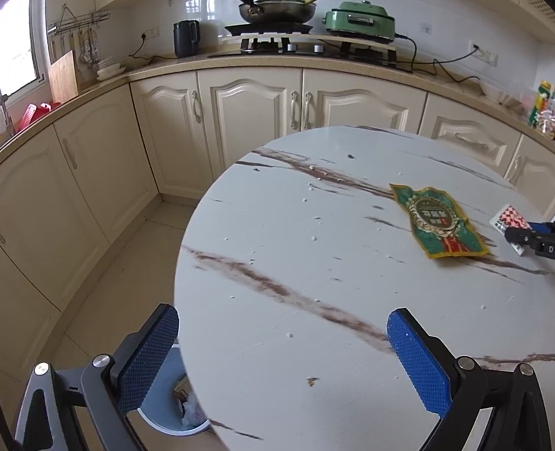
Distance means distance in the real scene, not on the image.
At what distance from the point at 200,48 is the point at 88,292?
143.5 centimetres

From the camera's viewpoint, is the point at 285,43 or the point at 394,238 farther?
the point at 285,43

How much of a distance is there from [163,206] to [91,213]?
0.475m

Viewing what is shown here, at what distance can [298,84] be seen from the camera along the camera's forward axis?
74.0 centimetres

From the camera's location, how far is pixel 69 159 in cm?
71.3

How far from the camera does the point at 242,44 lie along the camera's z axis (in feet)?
2.989

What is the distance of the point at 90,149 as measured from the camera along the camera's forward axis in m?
0.802

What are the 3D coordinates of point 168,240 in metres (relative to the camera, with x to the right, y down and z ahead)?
(-0.522, 0.070, 1.145)

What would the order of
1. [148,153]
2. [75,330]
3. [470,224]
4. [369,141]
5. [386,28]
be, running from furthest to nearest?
[148,153]
[75,330]
[386,28]
[369,141]
[470,224]

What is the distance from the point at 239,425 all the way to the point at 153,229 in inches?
48.98

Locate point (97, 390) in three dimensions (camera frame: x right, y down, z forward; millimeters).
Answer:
(-53, 47, 48)

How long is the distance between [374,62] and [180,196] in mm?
1109

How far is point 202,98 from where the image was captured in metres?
0.869

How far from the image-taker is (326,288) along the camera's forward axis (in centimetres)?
19.4

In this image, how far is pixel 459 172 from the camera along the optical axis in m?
0.337

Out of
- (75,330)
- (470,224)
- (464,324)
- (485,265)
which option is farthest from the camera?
(75,330)

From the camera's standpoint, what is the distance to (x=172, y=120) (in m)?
0.971

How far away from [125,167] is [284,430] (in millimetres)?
1233

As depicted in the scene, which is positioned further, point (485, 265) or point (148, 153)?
point (148, 153)

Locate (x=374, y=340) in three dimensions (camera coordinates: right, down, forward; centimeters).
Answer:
(6.9, 8.1, 16.0)

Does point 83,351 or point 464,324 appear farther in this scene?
point 83,351

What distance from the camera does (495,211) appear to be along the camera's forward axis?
267mm

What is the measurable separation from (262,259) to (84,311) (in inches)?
42.95
